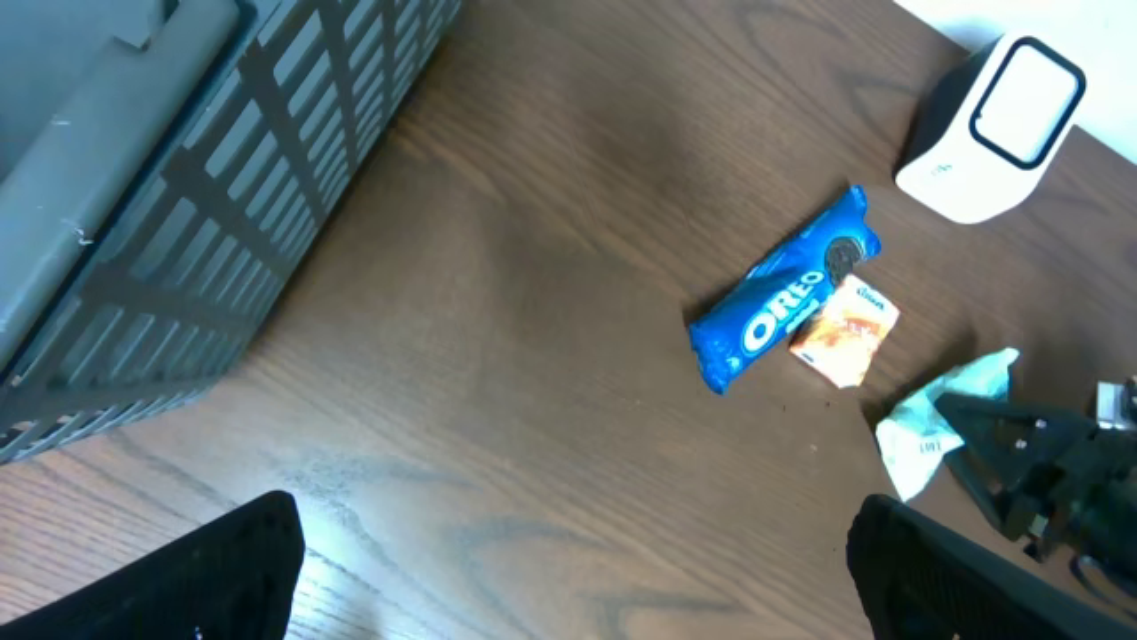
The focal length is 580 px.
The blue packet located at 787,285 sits 16.2 inches from the camera.
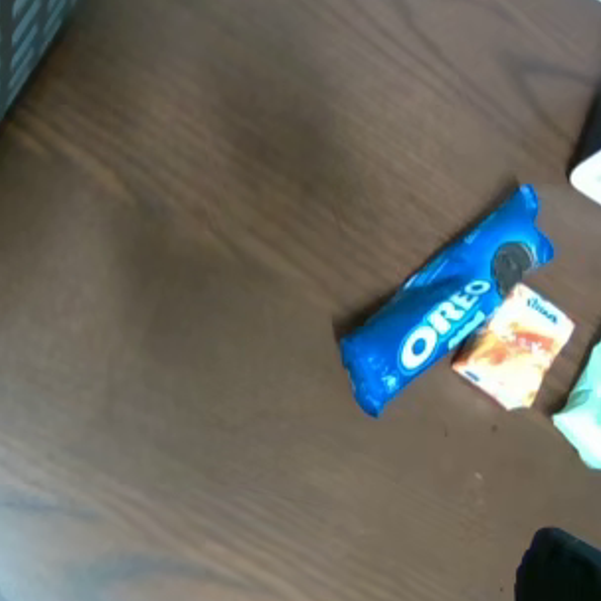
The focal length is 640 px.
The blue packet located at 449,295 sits 16.3 inches from the camera.
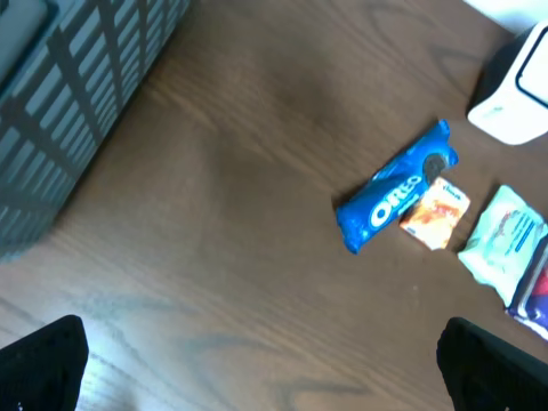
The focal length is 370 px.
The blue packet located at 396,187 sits 16.2 inches from the camera.
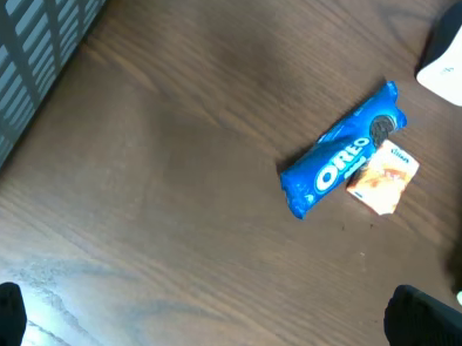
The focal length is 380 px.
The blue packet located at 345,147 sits 16.2 inches from the camera.
